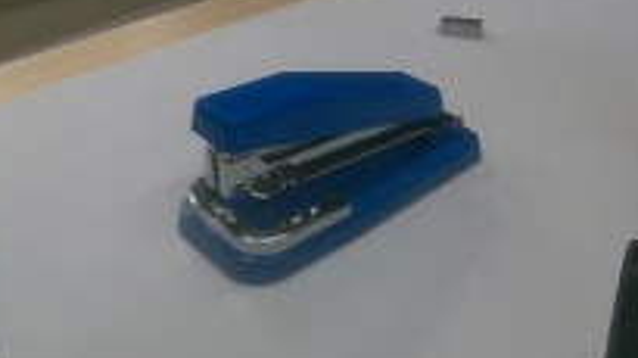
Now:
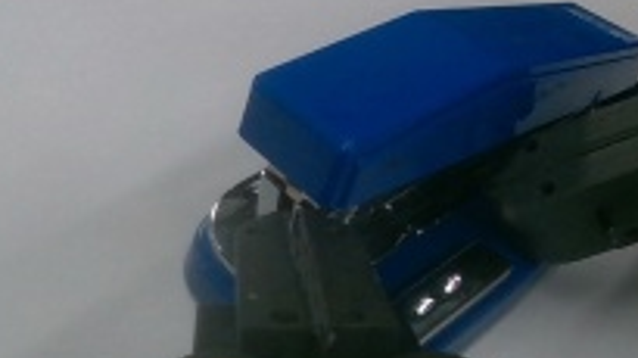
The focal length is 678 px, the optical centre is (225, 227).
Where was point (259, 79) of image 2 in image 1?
[197, 101]
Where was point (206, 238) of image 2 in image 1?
[186, 199]
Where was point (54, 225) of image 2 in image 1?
[105, 206]
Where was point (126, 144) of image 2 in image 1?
[149, 168]
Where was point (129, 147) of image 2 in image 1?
[150, 169]
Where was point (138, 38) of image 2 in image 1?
[160, 115]
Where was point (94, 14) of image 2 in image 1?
[135, 103]
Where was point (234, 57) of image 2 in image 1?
hidden
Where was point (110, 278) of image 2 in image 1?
[135, 228]
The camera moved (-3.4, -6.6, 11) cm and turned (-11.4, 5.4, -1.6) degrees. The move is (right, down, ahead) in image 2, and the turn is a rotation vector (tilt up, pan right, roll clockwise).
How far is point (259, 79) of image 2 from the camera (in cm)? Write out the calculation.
Same point in image 1: (197, 101)
Lens distortion: small
Corrected for the turn = (197, 101) rotated by (11.4, -5.4, 1.6) degrees = (134, -50)
Disparity in y = -50 - 79 = -129 px
Pixels from centre = -50 - 227 = -277 px
Depth = (focal length · move down - pixels from centre · move ahead) / disparity = (678 · (-6.6) - (-277) · 11) / (-129) = (-4474.8 - (-3047)) / (-129) = -1427.8 / (-129) = 11.1 cm
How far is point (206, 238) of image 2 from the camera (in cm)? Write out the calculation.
Same point in image 1: (186, 199)
Lens distortion: small
Corrected for the turn = (186, 199) rotated by (11.4, -5.4, 1.6) degrees = (122, 58)
Disparity in y = 58 - 238 = -180 px
Pixels from centre = 58 - 227 = -169 px
Depth = (focal length · move down - pixels from centre · move ahead) / disparity = (678 · (-6.6) - (-169) · 11) / (-180) = (-4474.8 - (-1859)) / (-180) = -2615.8 / (-180) = 14.5 cm
